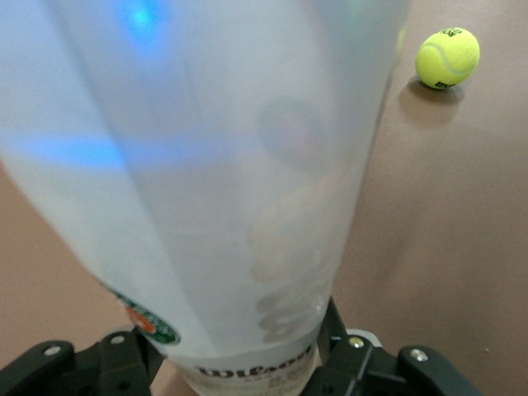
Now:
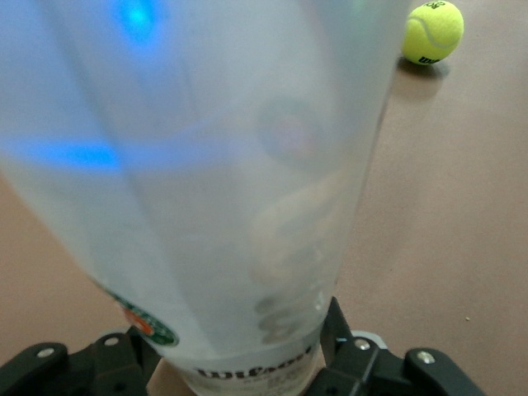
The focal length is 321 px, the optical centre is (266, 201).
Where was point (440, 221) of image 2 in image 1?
[453, 248]
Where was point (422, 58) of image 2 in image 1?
[438, 83]
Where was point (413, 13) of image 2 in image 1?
[430, 39]
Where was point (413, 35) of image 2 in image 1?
[430, 61]
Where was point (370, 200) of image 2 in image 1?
[386, 225]
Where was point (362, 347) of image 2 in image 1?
on the gripper
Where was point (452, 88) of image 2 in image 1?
[467, 113]
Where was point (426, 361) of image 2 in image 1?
on the gripper
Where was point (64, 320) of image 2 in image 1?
hidden
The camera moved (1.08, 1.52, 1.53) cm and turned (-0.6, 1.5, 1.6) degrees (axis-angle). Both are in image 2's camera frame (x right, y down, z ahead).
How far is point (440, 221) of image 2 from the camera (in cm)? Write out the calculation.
In image 1: (453, 248)
Lens distortion: small
Corrected for the turn = (453, 248) rotated by (0.6, -1.5, -1.6) degrees = (443, 239)
Disparity in y = 239 − 221 = 18 px
Pixels from centre = 239 − 201 = 38 px
Depth = (focal length × move down − pixels from centre × move ahead) ÷ disparity = (321 × 1.52 − 38 × 1.53) ÷ 18 = (487.92 − 58.14) ÷ 18 = 429.78 ÷ 18 = 23.9 cm
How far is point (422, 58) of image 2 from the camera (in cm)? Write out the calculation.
In image 1: (438, 83)
Lens distortion: small
Corrected for the turn = (438, 83) rotated by (0.6, -1.5, -1.6) degrees = (425, 76)
Disparity in y = 76 − 58 = 18 px
Pixels from centre = 76 − 201 = -125 px
Depth = (focal length × move down − pixels from centre × move ahead) ÷ disparity = (321 × 1.52 − (-125) × 1.53) ÷ 18 = (487.92 − (-191.25)) ÷ 18 = 679.17 ÷ 18 = 37.7 cm
